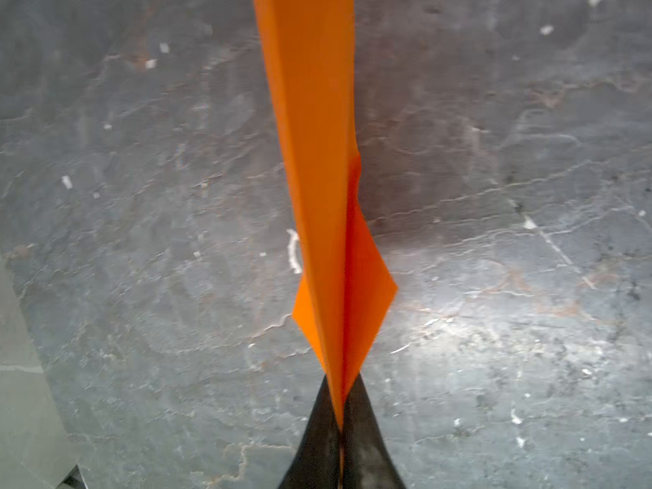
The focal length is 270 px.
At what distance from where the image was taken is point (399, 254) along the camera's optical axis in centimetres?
13.7

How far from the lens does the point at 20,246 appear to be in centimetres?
28.2

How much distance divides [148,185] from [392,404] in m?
0.206

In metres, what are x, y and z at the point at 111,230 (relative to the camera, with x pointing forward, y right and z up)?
(0.222, -0.166, 0.011)

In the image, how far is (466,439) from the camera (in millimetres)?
150

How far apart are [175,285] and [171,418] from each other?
0.418 feet

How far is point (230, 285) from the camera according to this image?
0.188 metres

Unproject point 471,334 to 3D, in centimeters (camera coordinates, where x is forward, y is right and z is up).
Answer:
(13.4, 7.2, -4.1)

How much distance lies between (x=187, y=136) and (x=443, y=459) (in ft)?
0.767

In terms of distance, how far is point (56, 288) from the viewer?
0.906 feet

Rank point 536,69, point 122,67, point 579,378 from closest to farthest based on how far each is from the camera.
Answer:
1. point 536,69
2. point 579,378
3. point 122,67

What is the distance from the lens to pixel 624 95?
0.090 meters

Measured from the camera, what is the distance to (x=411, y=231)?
0.432 ft

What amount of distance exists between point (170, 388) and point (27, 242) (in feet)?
0.635

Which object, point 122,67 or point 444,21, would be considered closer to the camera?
point 444,21

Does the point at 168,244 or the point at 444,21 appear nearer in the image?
the point at 444,21

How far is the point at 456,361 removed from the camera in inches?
5.53

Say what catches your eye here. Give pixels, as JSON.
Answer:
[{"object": "paper plane", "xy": [322, 212]}]
